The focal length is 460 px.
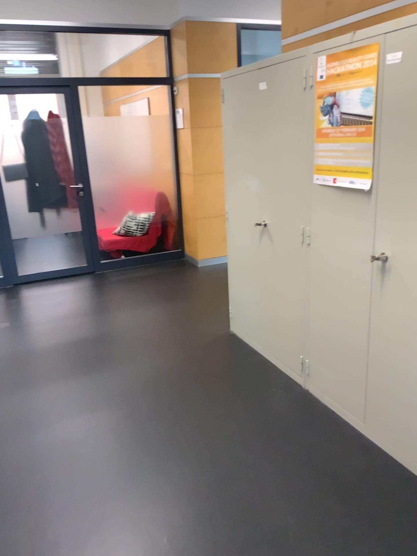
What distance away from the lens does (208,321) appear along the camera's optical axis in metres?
3.86

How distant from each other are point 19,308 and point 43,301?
0.23m

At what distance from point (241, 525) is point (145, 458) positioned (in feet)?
2.00

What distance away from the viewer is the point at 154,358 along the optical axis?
3.26 m

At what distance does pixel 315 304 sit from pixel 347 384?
0.46 metres

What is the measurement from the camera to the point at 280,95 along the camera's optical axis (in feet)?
8.23

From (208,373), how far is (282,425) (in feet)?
2.37

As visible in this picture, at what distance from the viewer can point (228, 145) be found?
3.08 metres

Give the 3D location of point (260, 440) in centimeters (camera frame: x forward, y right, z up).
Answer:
(233, 27, -86)

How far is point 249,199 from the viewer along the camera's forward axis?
301 cm

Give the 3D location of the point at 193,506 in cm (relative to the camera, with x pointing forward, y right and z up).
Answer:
(194, -6, -99)

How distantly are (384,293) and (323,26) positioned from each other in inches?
70.9

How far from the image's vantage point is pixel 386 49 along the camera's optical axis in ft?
5.89

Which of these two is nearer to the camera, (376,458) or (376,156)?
(376,156)

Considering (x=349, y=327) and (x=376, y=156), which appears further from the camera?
(x=349, y=327)

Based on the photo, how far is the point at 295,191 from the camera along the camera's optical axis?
8.31ft

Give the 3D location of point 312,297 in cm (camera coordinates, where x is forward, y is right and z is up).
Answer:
(255, 59, -14)

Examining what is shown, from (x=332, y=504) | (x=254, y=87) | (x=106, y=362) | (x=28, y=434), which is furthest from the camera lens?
(x=106, y=362)

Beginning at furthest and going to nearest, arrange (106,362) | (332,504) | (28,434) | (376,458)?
(106,362)
(28,434)
(376,458)
(332,504)

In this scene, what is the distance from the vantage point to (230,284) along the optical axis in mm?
3432

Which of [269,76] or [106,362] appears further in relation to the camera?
[106,362]

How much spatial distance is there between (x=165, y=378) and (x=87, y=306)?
163 centimetres

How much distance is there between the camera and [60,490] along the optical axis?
6.76ft
